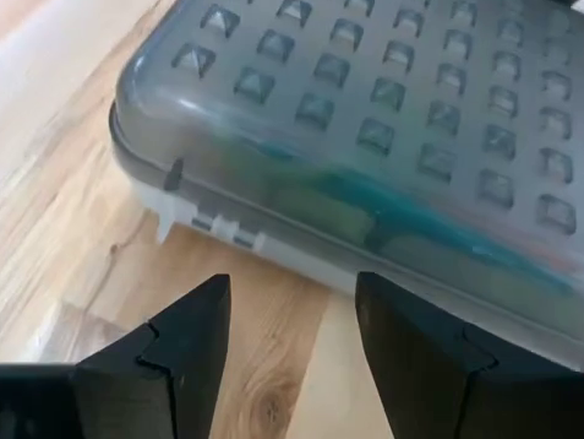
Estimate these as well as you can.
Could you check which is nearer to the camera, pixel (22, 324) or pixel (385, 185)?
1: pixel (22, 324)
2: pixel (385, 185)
2: pixel (385, 185)
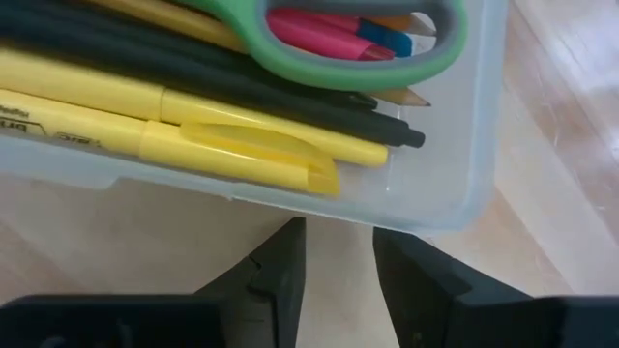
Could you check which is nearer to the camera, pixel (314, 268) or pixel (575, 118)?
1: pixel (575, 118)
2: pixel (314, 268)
2: pixel (314, 268)
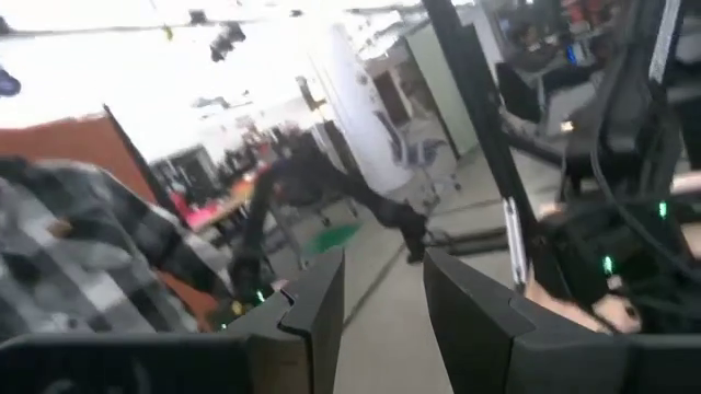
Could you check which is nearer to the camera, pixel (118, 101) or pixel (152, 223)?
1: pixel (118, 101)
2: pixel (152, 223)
2: pixel (152, 223)
